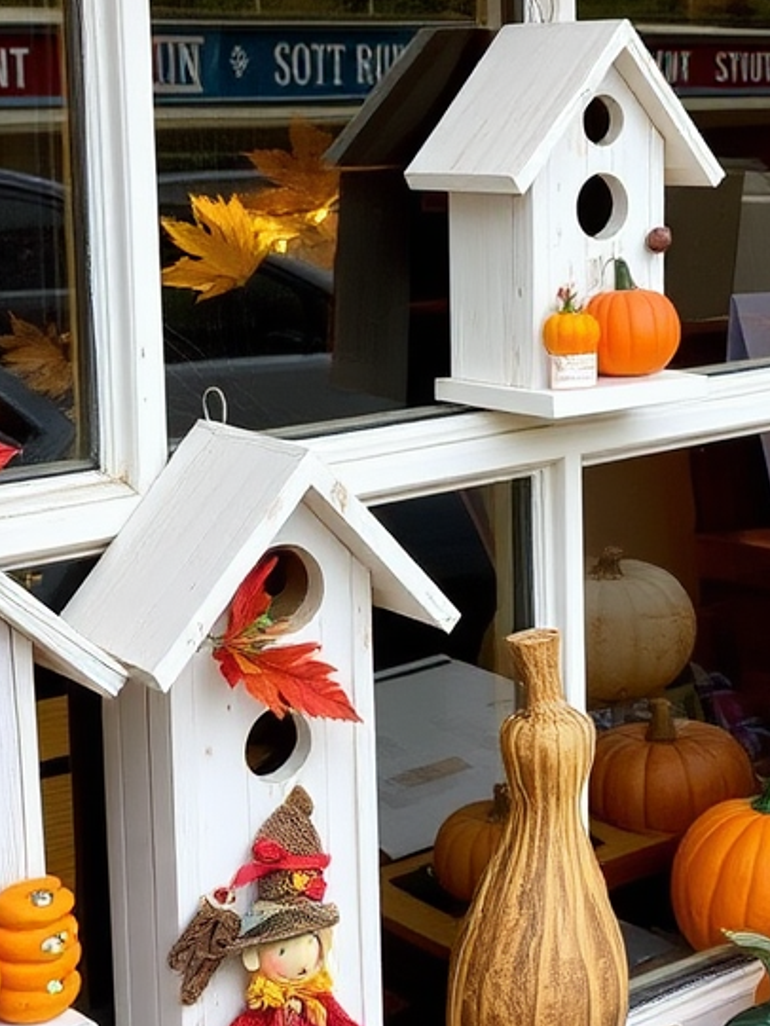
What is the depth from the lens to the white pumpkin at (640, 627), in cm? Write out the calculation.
Edge pixels: (616, 546), (616, 703)
Actual size across the line of sight ≈ 11.3 cm
Size in the image = 703 − 546 = 157 px
Focal length ≈ 1960 px
Distance from the camera = focal length × actual size / size in the image = 1960 × 11.3 / 157 = 141.1 cm
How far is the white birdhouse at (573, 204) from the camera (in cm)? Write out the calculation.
Edge pixels: (563, 22), (563, 417)
Actual size across the line of sight ≈ 24.3 cm
Size in the image = 417 − 22 = 395 px
Distance from the camera = focal length × actual size / size in the image = 1960 × 24.3 / 395 = 120.6 cm
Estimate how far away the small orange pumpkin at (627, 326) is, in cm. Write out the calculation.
Edge pixels: (625, 260), (625, 379)
Actual size across the line of sight ≈ 7.4 cm
Size in the image = 379 − 260 = 119 px
Distance from the camera = focal length × actual size / size in the image = 1960 × 7.4 / 119 = 121.9 cm
